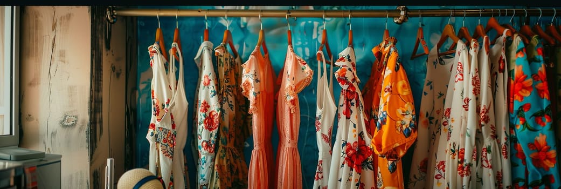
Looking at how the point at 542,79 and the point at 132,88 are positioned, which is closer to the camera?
the point at 542,79

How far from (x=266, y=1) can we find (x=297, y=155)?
3.25ft

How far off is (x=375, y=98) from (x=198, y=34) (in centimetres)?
87

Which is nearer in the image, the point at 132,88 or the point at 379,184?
the point at 379,184

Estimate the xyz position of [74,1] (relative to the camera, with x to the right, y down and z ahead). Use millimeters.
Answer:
(-260, -117, 444)

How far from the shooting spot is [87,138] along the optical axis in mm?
1308

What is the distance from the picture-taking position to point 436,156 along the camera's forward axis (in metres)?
1.40

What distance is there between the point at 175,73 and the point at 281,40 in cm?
50

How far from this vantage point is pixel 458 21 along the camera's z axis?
1.60 meters

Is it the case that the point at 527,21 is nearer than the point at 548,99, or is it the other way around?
the point at 548,99

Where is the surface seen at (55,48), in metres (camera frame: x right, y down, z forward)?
(-0.83, -0.17, 1.30)

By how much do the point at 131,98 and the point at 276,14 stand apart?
80 cm

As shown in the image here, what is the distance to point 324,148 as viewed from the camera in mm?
1352

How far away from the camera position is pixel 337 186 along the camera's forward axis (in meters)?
1.32

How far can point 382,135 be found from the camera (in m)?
1.21

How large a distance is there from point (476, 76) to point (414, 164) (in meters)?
0.44

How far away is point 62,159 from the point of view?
4.26ft

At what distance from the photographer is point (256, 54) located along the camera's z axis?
137cm

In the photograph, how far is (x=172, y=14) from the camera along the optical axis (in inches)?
55.9

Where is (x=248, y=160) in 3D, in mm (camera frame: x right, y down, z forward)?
(-153, 310, 1667)

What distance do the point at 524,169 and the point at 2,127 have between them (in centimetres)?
186
